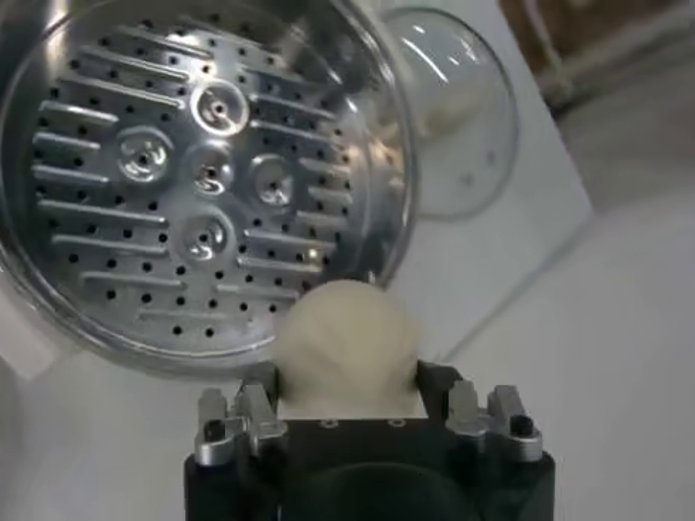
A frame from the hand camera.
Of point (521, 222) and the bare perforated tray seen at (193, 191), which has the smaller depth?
the bare perforated tray seen at (193, 191)

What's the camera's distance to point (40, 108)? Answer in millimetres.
317 mm

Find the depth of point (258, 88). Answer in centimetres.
38.7 cm

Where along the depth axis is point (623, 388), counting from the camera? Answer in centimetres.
43.1 cm

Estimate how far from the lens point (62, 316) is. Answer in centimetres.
25.9 cm

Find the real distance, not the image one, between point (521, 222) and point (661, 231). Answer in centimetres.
17.6 cm

